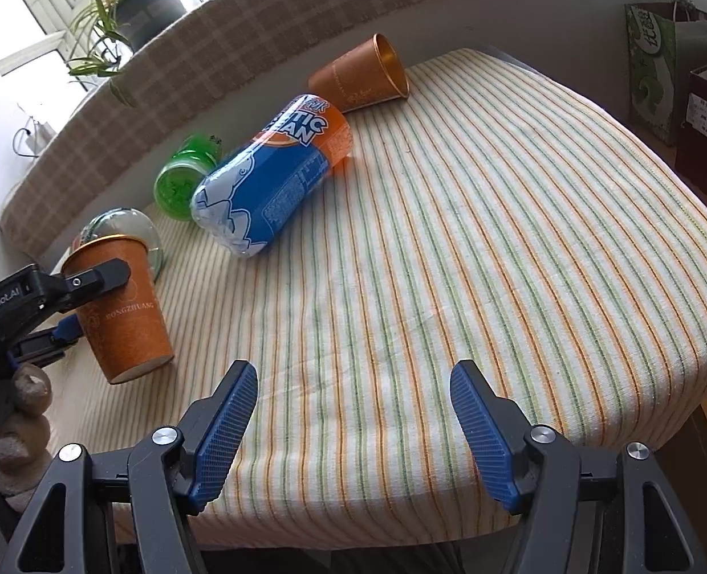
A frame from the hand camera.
Comparing how far pixel 654,271 and pixel 476,456 are from the camera, the nearer is pixel 476,456.
Pixel 300,124 has a depth from the camera of 22.6 cm.
The segment joining pixel 654,271 and pixel 360,324 has a length of 14.8 cm.
The depth offset of pixel 359,15 relative to pixel 360,324 is 15.9 cm.
In camera coordinates, pixel 525,77 has a depth of 24.4 cm.
Pixel 300,124 lies at a distance from pixel 525,77 of about 20.4 cm.
Relative to the camera, pixel 406,408 sits at a depth of 14.0 cm.
